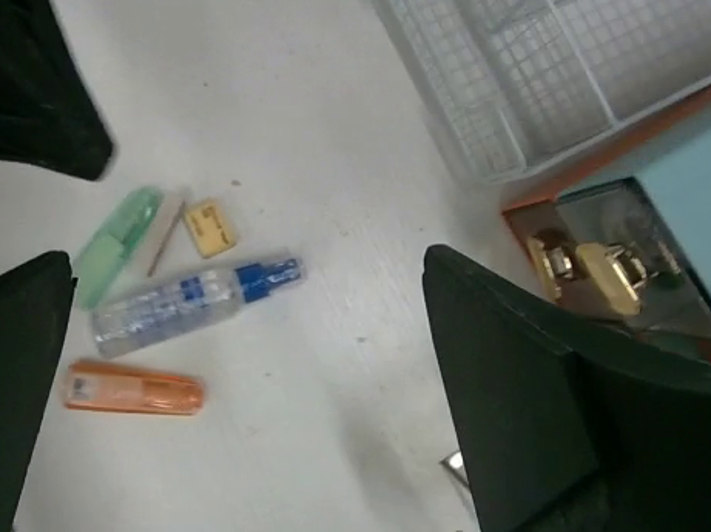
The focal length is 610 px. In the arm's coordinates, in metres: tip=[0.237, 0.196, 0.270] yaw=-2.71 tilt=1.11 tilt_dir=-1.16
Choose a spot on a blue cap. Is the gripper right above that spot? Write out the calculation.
Blue cap: at (262, 278)
Going straight down, the gripper lands at: (249, 301)
Gap right in the image: about 0.009 m
Gap up in the image: about 0.014 m
Image right, in the arm's axes = (cos(yaw), sin(yaw)) = (cos(-2.71), sin(-2.71)) = (-0.908, -0.418)
Image up, in the arm's axes = (-sin(yaw), cos(yaw)) = (0.418, -0.908)
Move = gap right * image right + gap up * image up = 0.009 * (-0.908, -0.418) + 0.014 * (0.418, -0.908) = (-0.002, -0.016) m
Target = tip + move = (0.237, 0.196) + (-0.002, -0.016) = (0.235, 0.180) m
Distance to move = sqrt((-0.002)^2 + (-0.016)^2) = 0.016 m
Lined up (within 0.02 m)? 0.016 < 0.02, so yes
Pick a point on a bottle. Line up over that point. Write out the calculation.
Bottle: at (150, 316)
Going straight down, the gripper lands at: (249, 301)
Gap right in the image: about -0.059 m
Gap up in the image: about -0.009 m
Image right, in the arm's axes = (cos(yaw), sin(yaw)) = (cos(-2.71), sin(-2.71)) = (-0.908, -0.418)
Image up, in the arm's axes = (-sin(yaw), cos(yaw)) = (0.418, -0.908)
Move = gap right * image right + gap up * image up = -0.059 * (-0.908, -0.418) + (-0.009) * (0.418, -0.908) = (0.050, 0.033) m
Target = tip + move = (0.237, 0.196) + (0.050, 0.033) = (0.287, 0.229) m
Distance to move = sqrt(0.050^2 + 0.033^2) = 0.060 m
Already lined up (within 0.02 m)? 0.060 >= 0.02, so no
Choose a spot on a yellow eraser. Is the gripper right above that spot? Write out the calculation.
Yellow eraser: at (212, 233)
Going straight down, the gripper lands at: (249, 301)
Gap right in the image: about -0.023 m
Gap up in the image: about 0.043 m
Image right, in the arm's axes = (cos(yaw), sin(yaw)) = (cos(-2.71), sin(-2.71)) = (-0.908, -0.418)
Image up, in the arm's axes = (-sin(yaw), cos(yaw)) = (0.418, -0.908)
Move = gap right * image right + gap up * image up = -0.023 * (-0.908, -0.418) + 0.043 * (0.418, -0.908) = (0.039, -0.029) m
Target = tip + move = (0.237, 0.196) + (0.039, -0.029) = (0.276, 0.167) m
Distance to move = sqrt(0.039^2 + (-0.029)^2) = 0.049 m
Lined up (within 0.02 m)? 0.049 >= 0.02, so no
